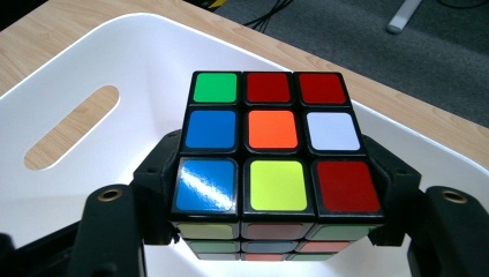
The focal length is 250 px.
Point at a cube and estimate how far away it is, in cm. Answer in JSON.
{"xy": [277, 148], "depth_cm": 8.3}
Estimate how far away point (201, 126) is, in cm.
8.8
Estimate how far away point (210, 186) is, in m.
0.076
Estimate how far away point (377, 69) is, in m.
1.144
